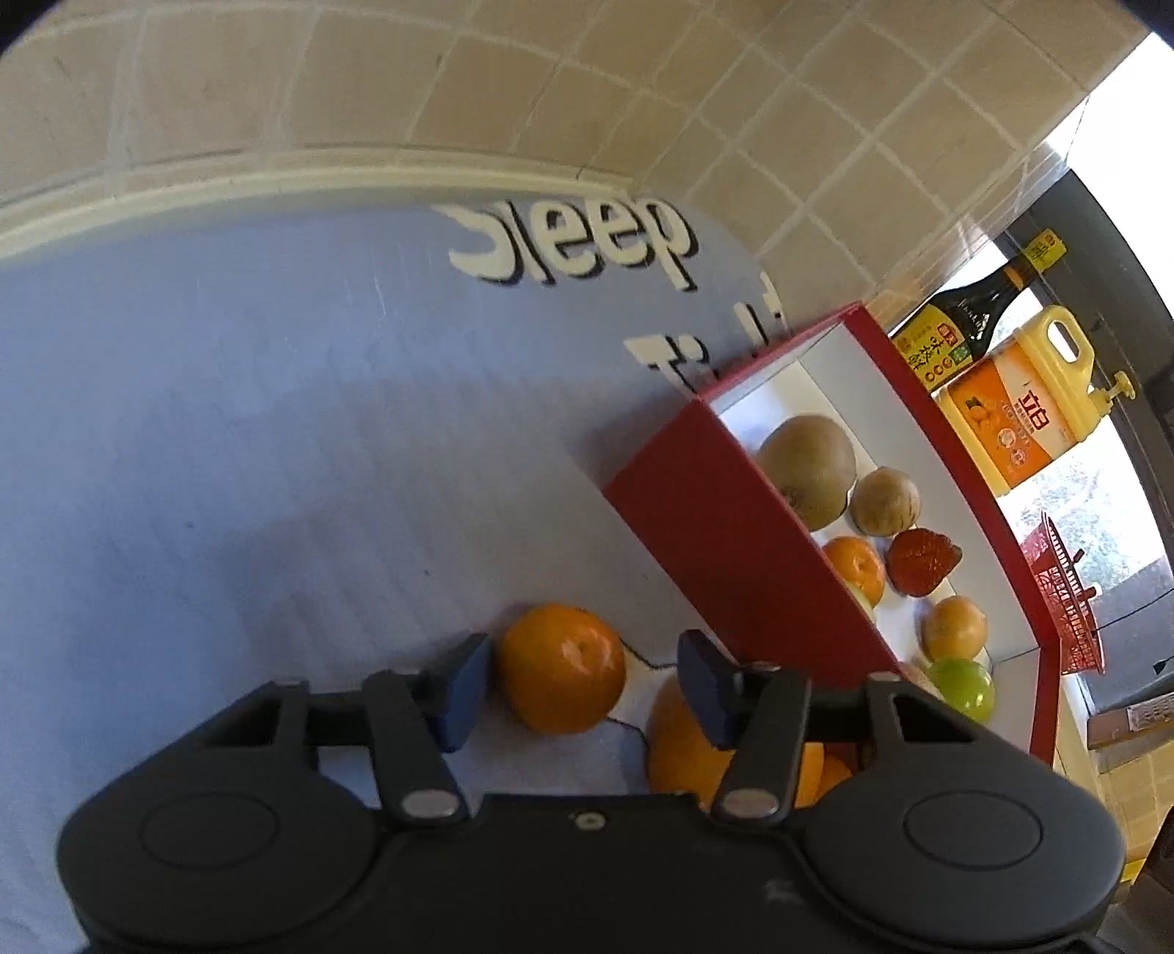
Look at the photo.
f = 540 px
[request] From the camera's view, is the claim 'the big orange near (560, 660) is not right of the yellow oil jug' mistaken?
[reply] no
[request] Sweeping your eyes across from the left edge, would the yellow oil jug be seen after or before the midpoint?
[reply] after
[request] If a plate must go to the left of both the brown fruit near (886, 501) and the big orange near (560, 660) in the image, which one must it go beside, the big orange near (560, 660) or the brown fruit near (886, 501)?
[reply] the big orange
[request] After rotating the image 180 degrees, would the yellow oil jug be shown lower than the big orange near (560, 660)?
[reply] yes
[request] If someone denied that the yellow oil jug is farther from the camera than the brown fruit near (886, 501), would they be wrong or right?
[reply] wrong
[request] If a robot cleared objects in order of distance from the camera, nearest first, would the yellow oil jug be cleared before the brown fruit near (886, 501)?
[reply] no
